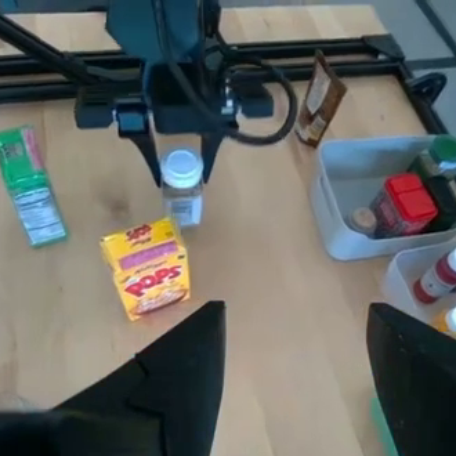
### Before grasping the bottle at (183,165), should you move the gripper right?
no

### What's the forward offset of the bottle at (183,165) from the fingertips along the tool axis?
0.361 metres

